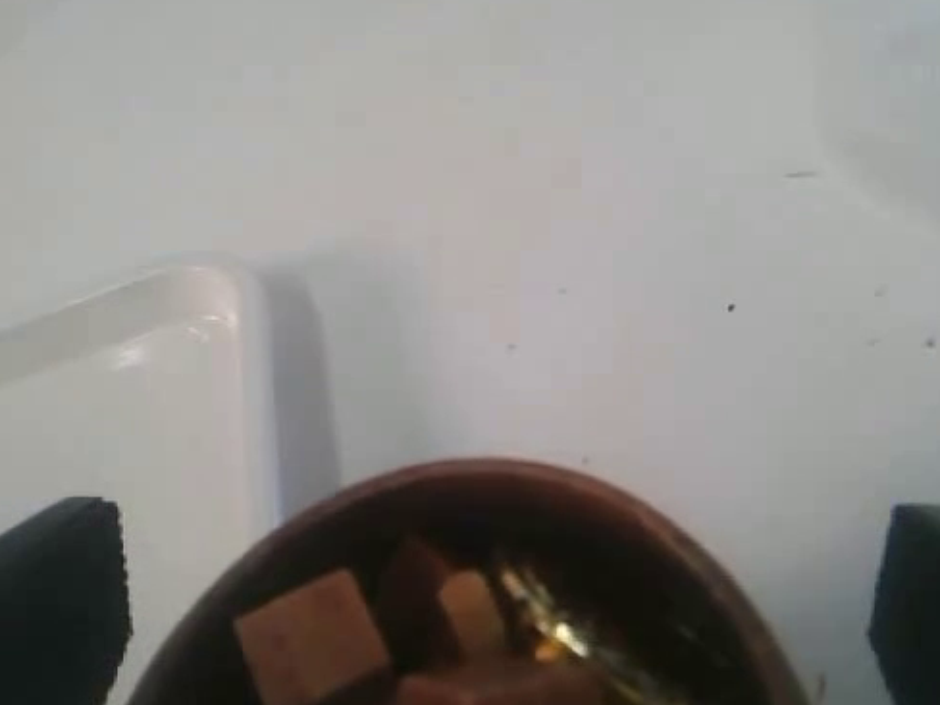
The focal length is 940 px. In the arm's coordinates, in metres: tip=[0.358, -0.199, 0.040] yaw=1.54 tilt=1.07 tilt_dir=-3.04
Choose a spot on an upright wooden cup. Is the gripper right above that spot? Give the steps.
Upright wooden cup: at (490, 505)
Spot straight below the gripper: (500, 552)
Error right in the picture ≈ 0.002 m
Error up in the picture ≈ -0.003 m
Picture right, in the arm's axes = (cos(yaw), sin(yaw)) = (cos(1.54), sin(1.54)) = (0.031, 1.000)
Picture up, in the arm's axes = (-sin(yaw), cos(yaw)) = (-1.000, 0.031)
Move = error right · picture right + error up · picture up = 0.002 · (0.031, 1.000) + (-0.003) · (-1.000, 0.031) = (0.003, 0.002) m
Target = tip + move = (0.358, -0.199) + (0.003, 0.002) = (0.361, -0.197) m
Length of the move = √(0.003² + 0.002²) = 0.004 m
Lined up (within 0.02 m)? 0.004 < 0.02, so yes
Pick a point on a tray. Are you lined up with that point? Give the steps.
Tray: at (234, 295)
Spot straight below the gripper: (500, 552)
Error right in the picture ≈ -0.083 m
Error up in the picture ≈ 0.105 m
Picture right, in the arm's axes = (cos(yaw), sin(yaw)) = (cos(1.54), sin(1.54)) = (0.031, 1.000)
Picture up, in the arm's axes = (-sin(yaw), cos(yaw)) = (-1.000, 0.031)
Move = error right · picture right + error up · picture up = -0.083 · (0.031, 1.000) + 0.105 · (-1.000, 0.031) = (-0.108, -0.080) m
Target = tip + move = (0.358, -0.199) + (-0.108, -0.080) = (0.250, -0.279) m
Length of the move = √((-0.108)² + (-0.080)²) = 0.134 m
Lined up (within 0.02 m)? 0.134 ≥ 0.02, so no
